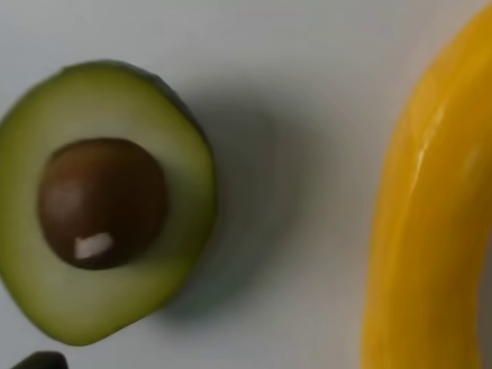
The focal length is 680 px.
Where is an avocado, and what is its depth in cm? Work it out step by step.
Pixel: (96, 203)
Edges: (29, 90), (163, 303)
Size in the image = √((163 - 29)² + (303 - 90)²) = 252 px
Real size ≈ 7.4 cm
Distance from the camera = focal length × real size / size in the image = 680 × 7.4 / 252 = 20.0 cm
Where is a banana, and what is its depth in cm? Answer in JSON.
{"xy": [431, 266], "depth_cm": 20.6}
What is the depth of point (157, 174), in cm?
19.8
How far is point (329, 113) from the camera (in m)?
0.23
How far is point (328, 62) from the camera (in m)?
0.23
